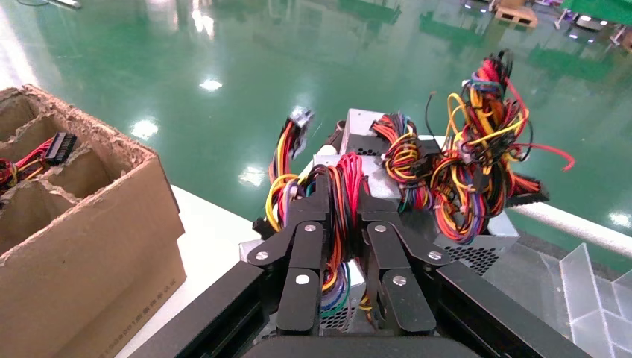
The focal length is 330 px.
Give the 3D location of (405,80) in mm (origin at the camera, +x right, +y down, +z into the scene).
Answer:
(650, -768, 2431)

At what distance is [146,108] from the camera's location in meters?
1.784

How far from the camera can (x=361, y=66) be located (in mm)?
2514

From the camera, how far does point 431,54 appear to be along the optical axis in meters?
2.825

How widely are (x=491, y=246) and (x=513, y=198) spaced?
85 mm

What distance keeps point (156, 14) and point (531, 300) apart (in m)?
3.122

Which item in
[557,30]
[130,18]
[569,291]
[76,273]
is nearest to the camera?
[76,273]

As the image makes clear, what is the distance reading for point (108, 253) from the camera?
352 millimetres

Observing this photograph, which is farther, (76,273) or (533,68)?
(533,68)

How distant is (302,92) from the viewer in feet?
6.972

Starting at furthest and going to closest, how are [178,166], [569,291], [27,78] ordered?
[27,78] → [178,166] → [569,291]

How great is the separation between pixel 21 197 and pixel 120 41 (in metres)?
2.413

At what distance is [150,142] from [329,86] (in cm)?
118.0

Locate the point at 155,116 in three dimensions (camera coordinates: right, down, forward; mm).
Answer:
(-877, -355, 1741)

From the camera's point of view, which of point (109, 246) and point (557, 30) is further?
point (557, 30)

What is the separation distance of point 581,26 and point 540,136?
288.1 cm

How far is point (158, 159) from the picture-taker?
1.219ft

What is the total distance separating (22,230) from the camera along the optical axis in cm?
34.6

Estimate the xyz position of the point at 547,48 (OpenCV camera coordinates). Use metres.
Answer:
(2.337, -1.366, 3.284)

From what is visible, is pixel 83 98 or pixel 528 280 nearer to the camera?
pixel 528 280

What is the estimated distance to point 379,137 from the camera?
1.192 feet

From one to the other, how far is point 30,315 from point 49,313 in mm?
18

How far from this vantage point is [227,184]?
4.846ft
